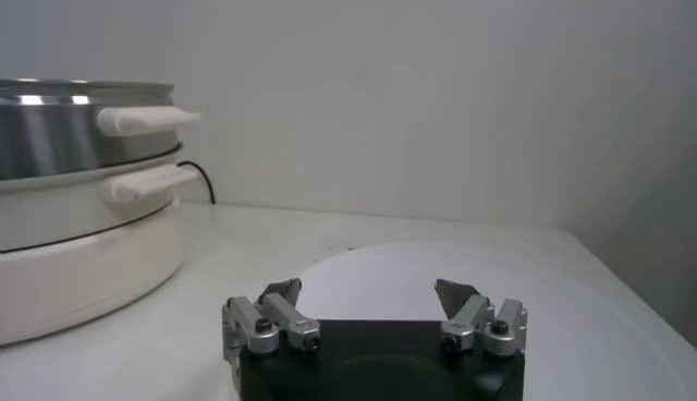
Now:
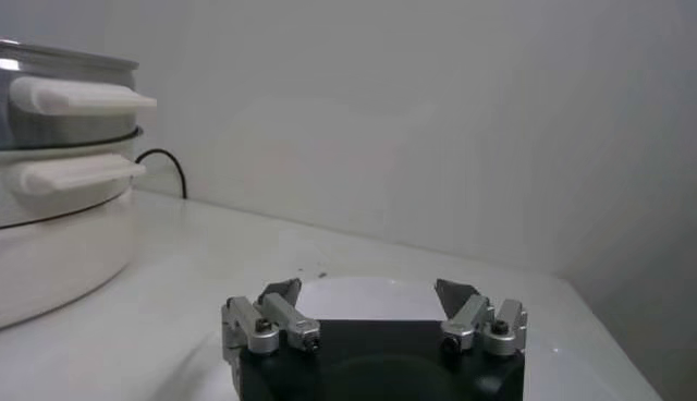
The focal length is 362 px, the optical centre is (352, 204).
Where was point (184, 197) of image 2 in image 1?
[213, 202]
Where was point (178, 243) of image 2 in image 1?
[219, 240]
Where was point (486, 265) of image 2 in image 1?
[493, 227]
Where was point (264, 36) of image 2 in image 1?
[268, 47]
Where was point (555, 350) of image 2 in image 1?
[560, 281]
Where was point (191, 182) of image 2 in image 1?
[217, 187]
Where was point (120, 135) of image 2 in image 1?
[170, 148]
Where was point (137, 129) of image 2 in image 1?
[179, 142]
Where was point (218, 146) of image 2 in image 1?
[238, 152]
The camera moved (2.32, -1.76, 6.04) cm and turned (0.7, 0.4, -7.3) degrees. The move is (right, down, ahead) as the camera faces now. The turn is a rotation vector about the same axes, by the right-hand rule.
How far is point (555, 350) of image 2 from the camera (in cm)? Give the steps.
In image 1: (560, 281)
Lens distortion: small
Corrected for the turn = (560, 281) rotated by (-0.7, -0.4, 7.3) degrees = (546, 311)
Parallax in y = 311 - 350 = -39 px
Pixels from centre = 311 - 204 = 107 px
Depth = (focal length * move down - pixels from centre * move ahead) / parallax = (362 * (-1.76) - 107 * 6.04) / (-39) = (-637.12 - 646.28) / (-39) = -1283.4 / (-39) = 32.9 cm
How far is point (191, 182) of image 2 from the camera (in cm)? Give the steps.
In image 1: (217, 187)
Lens distortion: small
Corrected for the turn = (217, 187) rotated by (-0.7, -0.4, 7.3) degrees = (217, 174)
Parallax in x = 217 - 191 = 26 px
Pixels from centre = 217 - 352 = -135 px
Depth = (focal length * move right - pixels from centre * move ahead) / parallax = (362 * 2.32 - (-135) * 6.04) / 26 = (839.84 - (-815.4)) / 26 = 1655.24 / 26 = 63.7 cm
